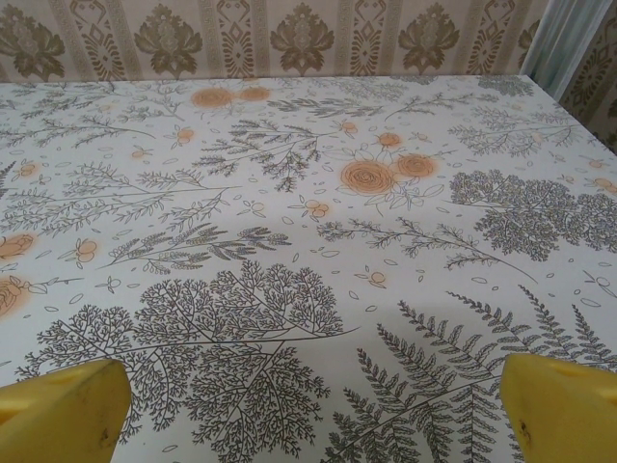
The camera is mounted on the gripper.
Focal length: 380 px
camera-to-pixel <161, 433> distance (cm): 15.8
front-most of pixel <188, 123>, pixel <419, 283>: pixel <419, 283>
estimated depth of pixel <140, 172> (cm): 28.0
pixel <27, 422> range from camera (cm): 6.3
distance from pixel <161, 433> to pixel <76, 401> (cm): 10.1
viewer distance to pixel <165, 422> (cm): 16.1
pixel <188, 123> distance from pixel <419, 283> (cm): 23.8
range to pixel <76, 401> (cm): 7.4
